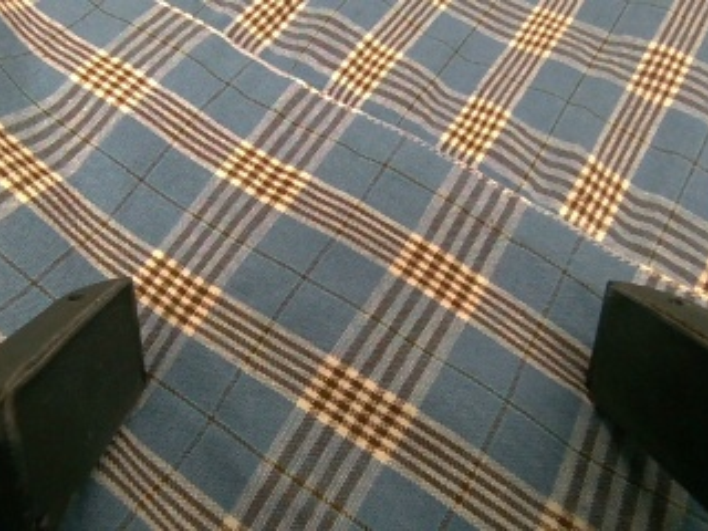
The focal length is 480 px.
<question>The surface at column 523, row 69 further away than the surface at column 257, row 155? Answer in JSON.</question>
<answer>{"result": true}</answer>
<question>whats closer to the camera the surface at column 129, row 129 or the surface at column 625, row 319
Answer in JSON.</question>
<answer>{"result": "surface at column 625, row 319"}</answer>
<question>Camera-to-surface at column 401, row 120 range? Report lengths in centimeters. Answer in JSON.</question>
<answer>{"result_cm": 15.1}</answer>
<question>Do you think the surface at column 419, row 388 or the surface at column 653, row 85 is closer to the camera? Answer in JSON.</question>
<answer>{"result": "surface at column 419, row 388"}</answer>
